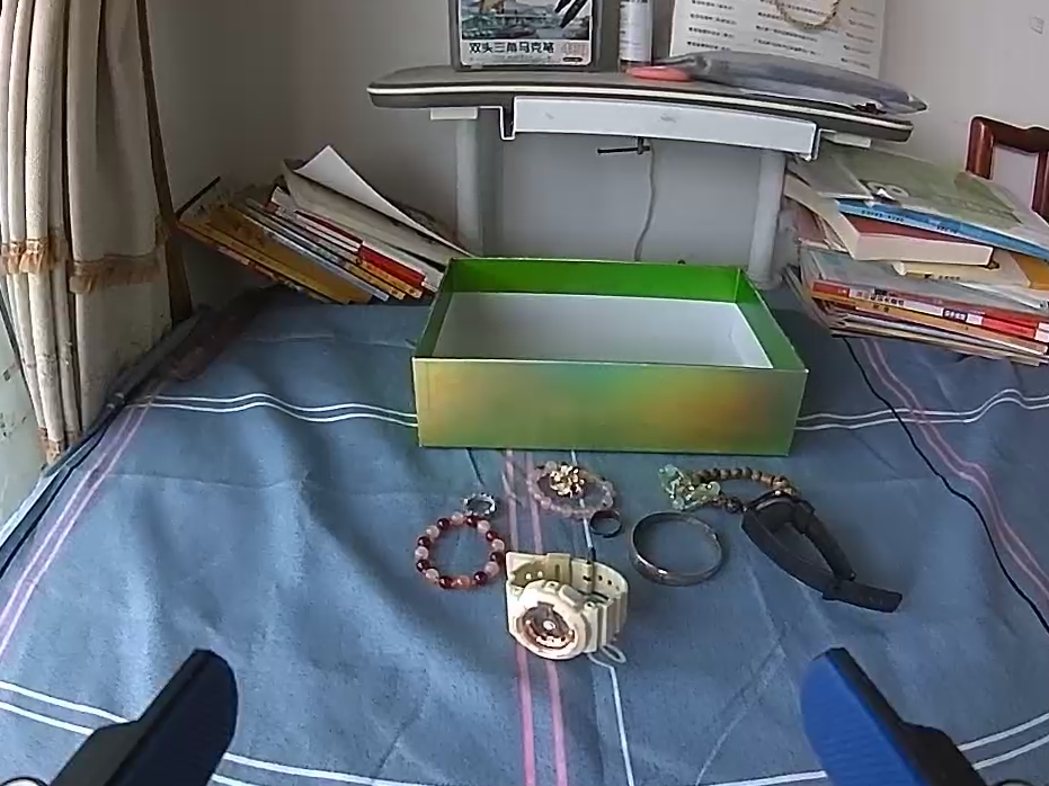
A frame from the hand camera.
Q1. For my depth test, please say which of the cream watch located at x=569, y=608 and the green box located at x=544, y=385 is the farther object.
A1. It would be the green box.

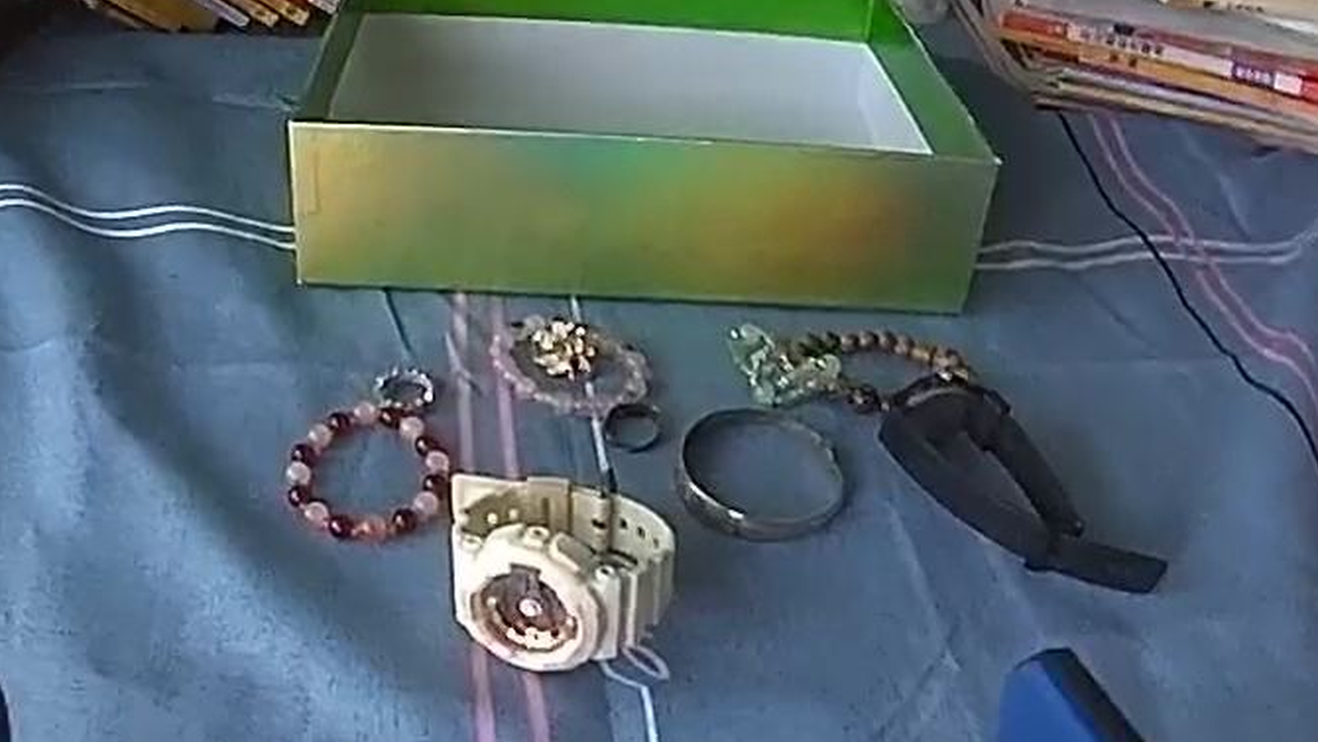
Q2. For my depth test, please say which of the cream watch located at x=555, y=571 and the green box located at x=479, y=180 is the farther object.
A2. It would be the green box.

